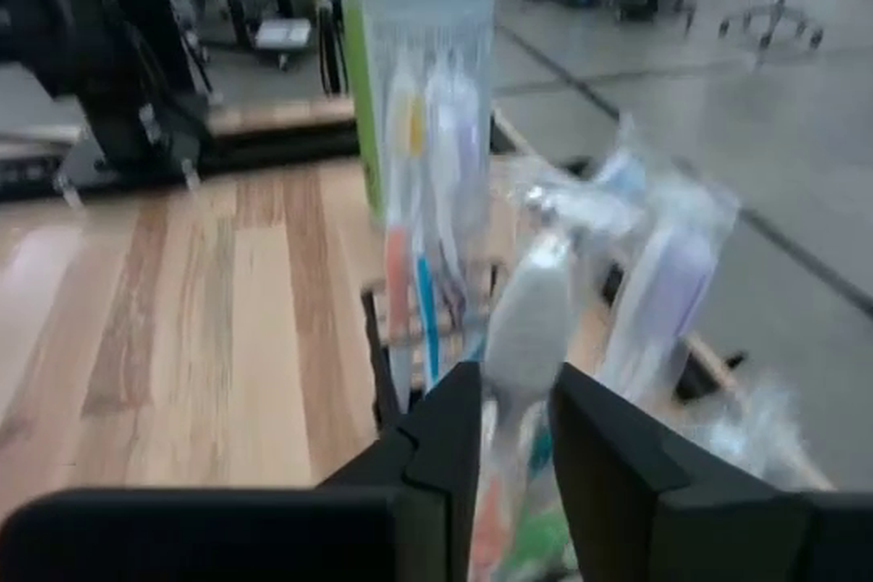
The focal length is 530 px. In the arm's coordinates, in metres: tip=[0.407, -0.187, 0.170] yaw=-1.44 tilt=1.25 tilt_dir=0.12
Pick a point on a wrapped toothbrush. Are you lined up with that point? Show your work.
Wrapped toothbrush: at (527, 330)
Going straight down, the gripper lands at: (515, 380)
Gap right in the picture ~ 0.001 m
Gap up in the picture ~ -0.002 m
Picture right, in the arm's axes = (cos(yaw), sin(yaw)) = (cos(-1.44), sin(-1.44)) = (0.130, -0.991)
Picture up, in the arm's axes = (-sin(yaw), cos(yaw)) = (0.991, 0.130)
Move = gap right * picture right + gap up * picture up = 0.001 * (0.130, -0.991) + (-0.002) * (0.991, 0.130) = (-0.002, -0.001) m
Goal = tip + move = (0.407, -0.187) + (-0.002, -0.001) = (0.405, -0.188) m
Length of the move = sqrt((-0.002)**2 + (-0.001)**2) = 0.002 m
Lined up (within 0.02 m)? 0.002 < 0.02, so yes
